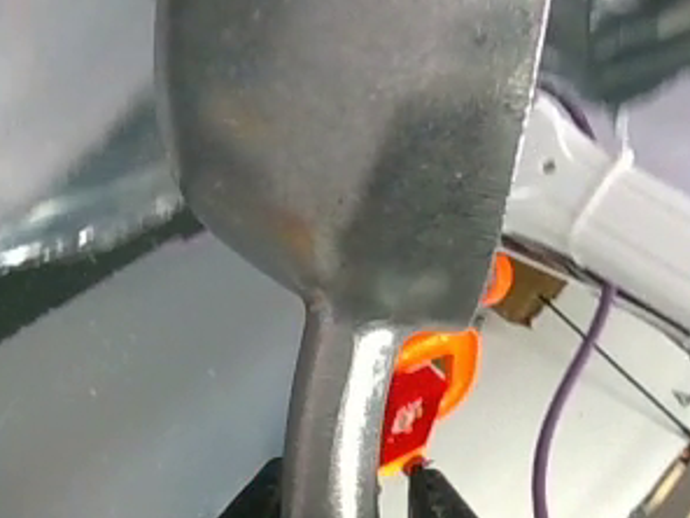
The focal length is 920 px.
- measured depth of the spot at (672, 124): 75.3 centimeters
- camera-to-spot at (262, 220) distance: 10.5 centimeters
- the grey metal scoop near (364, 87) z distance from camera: 9.6 centimeters
